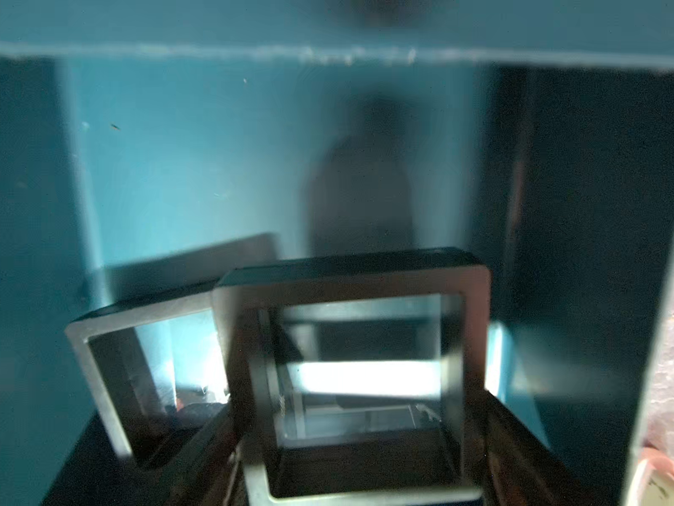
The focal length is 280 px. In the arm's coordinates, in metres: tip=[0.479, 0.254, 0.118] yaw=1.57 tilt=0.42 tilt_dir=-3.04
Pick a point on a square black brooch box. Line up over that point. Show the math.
Square black brooch box: at (354, 276)
Going straight down, the gripper lands at: (363, 372)
Gap right in the image ~ -0.002 m
Gap up in the image ~ 0.045 m
Image right, in the arm's axes = (cos(yaw), sin(yaw)) = (cos(1.57), sin(1.57)) = (0.001, 1.000)
Image up, in the arm's axes = (-sin(yaw), cos(yaw)) = (-1.000, 0.001)
Move = gap right * image right + gap up * image up = -0.002 * (0.001, 1.000) + 0.045 * (-1.000, 0.001) = (-0.045, -0.002) m
Target = tip + move = (0.479, 0.254) + (-0.045, -0.002) = (0.434, 0.252) m
Distance to move = sqrt((-0.045)**2 + (-0.002)**2) = 0.045 m
Lined up already (within 0.02 m)? 0.045 >= 0.02, so no
